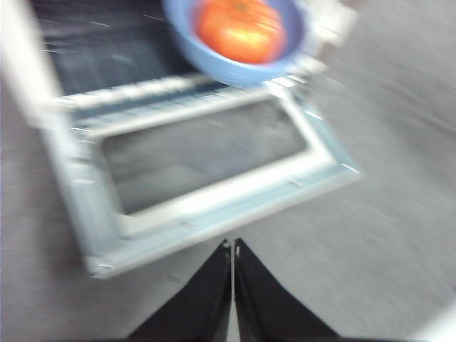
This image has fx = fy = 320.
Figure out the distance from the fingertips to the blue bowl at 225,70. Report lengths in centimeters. 22.6 cm, roughly.
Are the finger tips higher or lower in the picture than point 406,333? In the picture, the finger tips appear higher than point 406,333.
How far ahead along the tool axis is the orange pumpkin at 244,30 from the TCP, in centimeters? Still 25.1 cm.
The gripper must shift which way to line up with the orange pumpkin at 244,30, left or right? Right.
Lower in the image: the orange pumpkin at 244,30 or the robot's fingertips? The robot's fingertips are lower in the image.
